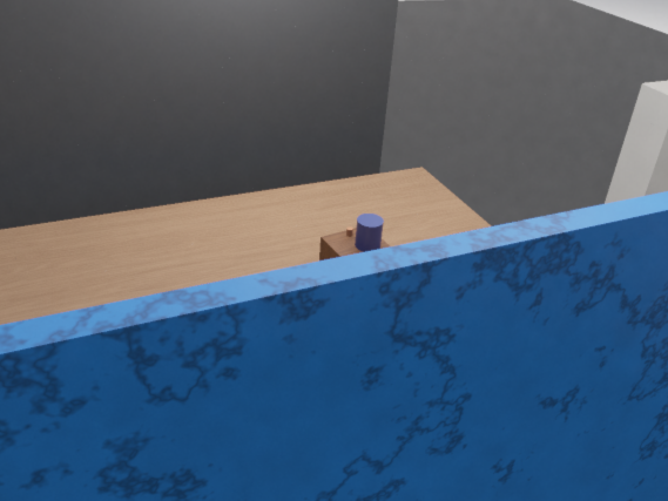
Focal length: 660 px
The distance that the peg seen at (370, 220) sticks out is 4.7 cm.
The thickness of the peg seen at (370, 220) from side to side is 4.2 cm.
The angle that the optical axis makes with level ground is 34°.
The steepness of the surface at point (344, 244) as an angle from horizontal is 0°.
